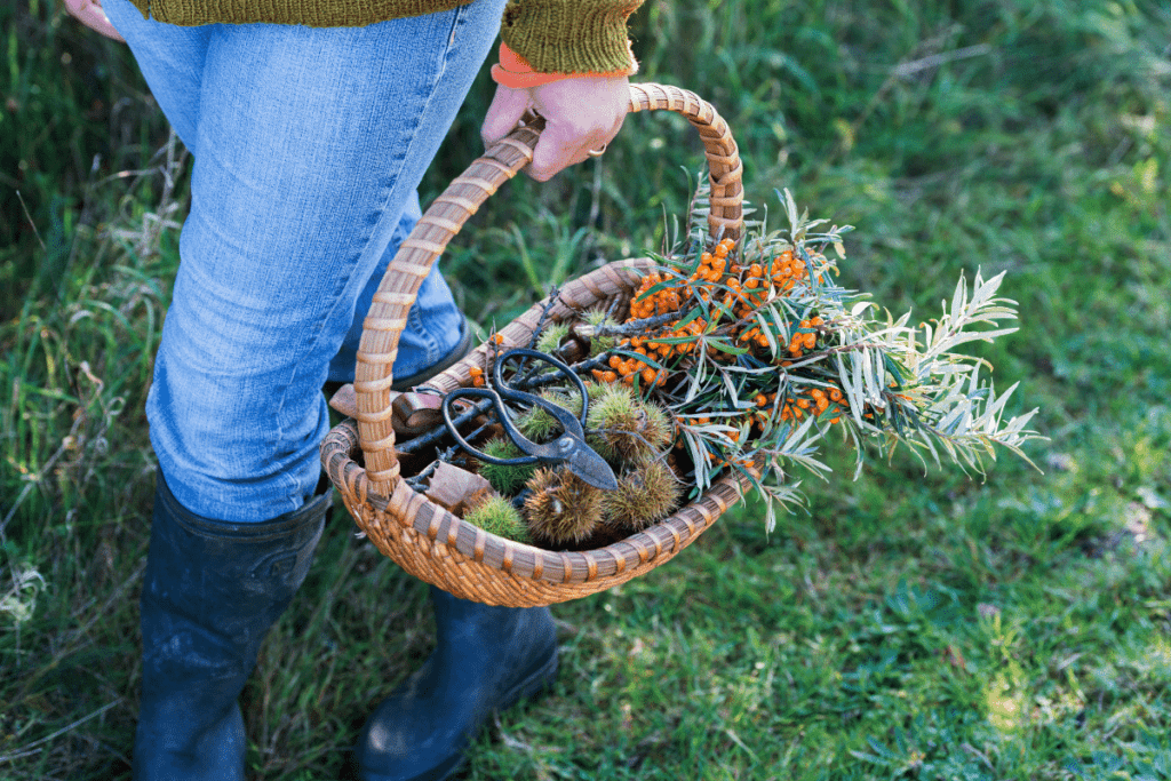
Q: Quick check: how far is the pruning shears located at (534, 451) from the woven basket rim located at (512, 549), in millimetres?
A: Somewhere around 91 millimeters.
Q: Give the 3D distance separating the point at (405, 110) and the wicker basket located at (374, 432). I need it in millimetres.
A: Just about 217 millimeters.
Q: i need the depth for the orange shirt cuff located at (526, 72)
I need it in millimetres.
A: 870 millimeters or so.
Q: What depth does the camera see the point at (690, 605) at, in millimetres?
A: Depth: 1291 millimeters.
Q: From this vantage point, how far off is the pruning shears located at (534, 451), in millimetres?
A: Roughly 928 millimeters from the viewpoint.
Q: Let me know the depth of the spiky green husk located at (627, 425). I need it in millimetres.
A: Roughly 956 millimeters from the viewpoint.
